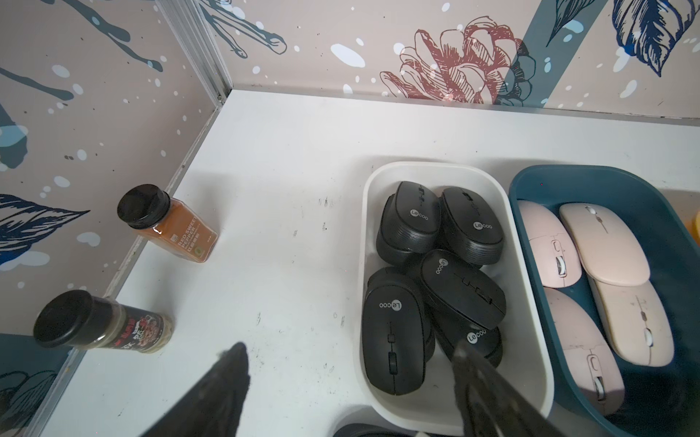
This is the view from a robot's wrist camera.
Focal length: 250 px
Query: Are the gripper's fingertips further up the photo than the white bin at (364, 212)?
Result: no
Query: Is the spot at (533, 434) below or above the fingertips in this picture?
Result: below
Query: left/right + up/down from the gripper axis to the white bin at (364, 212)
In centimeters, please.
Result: right 1.8 centimeters, down 3.3 centimeters
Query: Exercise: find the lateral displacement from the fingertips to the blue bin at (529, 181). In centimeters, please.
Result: right 22.4 centimeters
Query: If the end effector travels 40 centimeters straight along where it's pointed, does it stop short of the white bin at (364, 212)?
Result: no
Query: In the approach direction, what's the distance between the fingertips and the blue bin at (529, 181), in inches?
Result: 8.8 inches
